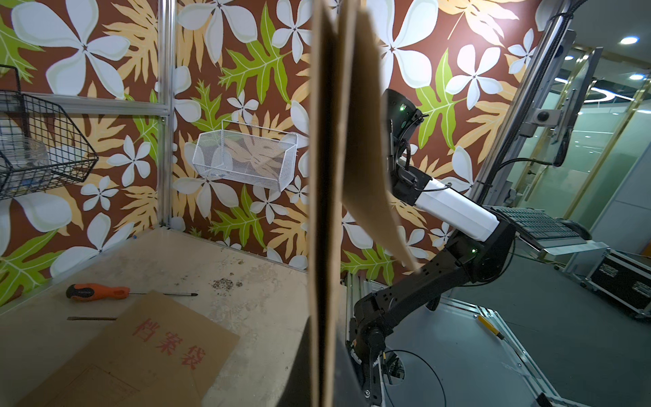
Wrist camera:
Which is further into the scene, point [282, 204] or point [79, 46]? Format: JSON
Answer:
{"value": "point [282, 204]"}
Which is further into the scene, point [282, 99] or point [167, 341]? Format: JSON
Answer:
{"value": "point [282, 99]"}
how far between point [167, 341] and point [282, 204]
(Unit: m) Format: JSON
Answer:
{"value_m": 0.463}
From this vantage point, how far off is point [129, 34], in m? Format: JSON
Answer:
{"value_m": 0.591}
What distance separates point [260, 328] from the camera, in m? Format: JSON
Answer:
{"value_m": 0.568}
For this image, determine the depth of point [548, 22]. (Unit: m) Format: JSON
Answer:
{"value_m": 0.556}
